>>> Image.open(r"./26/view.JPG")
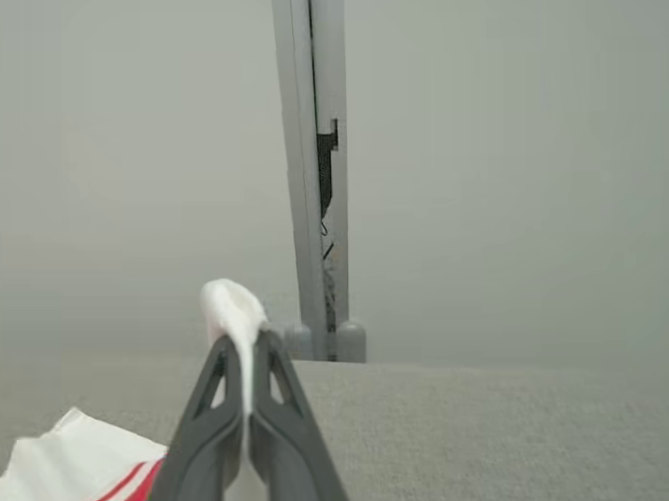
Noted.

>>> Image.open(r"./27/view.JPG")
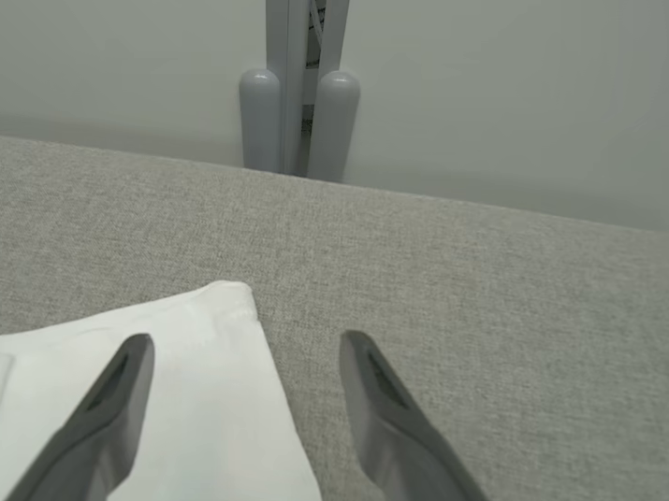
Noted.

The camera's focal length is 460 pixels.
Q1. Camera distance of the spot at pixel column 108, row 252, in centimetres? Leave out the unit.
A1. 16.2

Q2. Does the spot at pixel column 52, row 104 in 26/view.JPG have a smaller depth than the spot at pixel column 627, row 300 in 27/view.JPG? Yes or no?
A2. no

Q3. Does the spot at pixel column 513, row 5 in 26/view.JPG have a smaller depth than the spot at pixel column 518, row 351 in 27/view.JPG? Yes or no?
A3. no

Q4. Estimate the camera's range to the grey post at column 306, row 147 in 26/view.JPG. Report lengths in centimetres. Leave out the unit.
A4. 54.8

